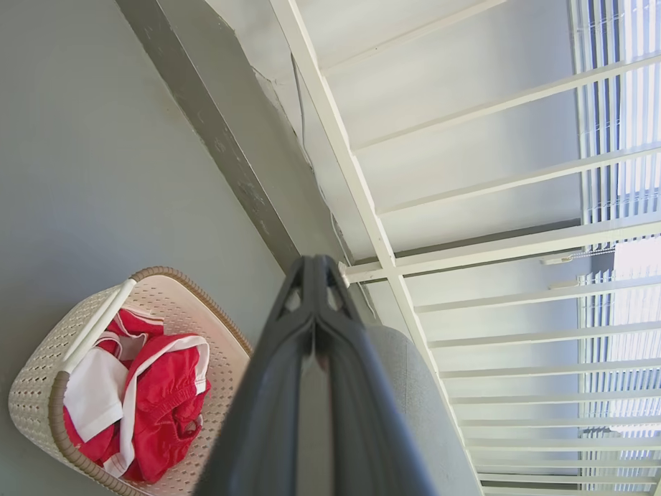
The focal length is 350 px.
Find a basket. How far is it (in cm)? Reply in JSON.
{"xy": [159, 291], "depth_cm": 45.7}
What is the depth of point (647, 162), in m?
0.765
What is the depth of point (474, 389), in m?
1.405
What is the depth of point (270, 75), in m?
0.945
